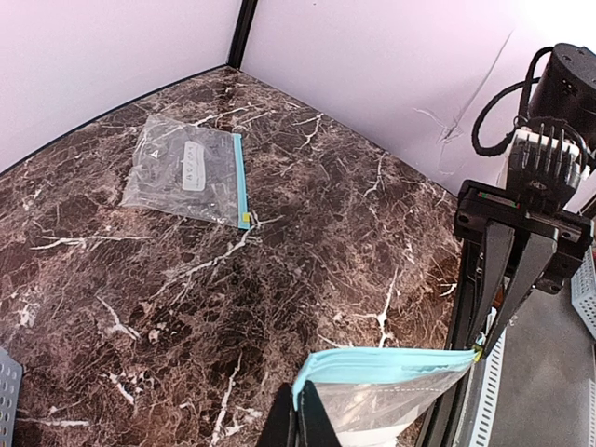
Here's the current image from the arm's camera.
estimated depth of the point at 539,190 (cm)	12.1
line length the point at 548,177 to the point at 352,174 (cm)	50.3
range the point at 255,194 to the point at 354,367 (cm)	40.5
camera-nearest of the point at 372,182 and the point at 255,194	point at 255,194
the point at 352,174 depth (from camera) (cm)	60.1
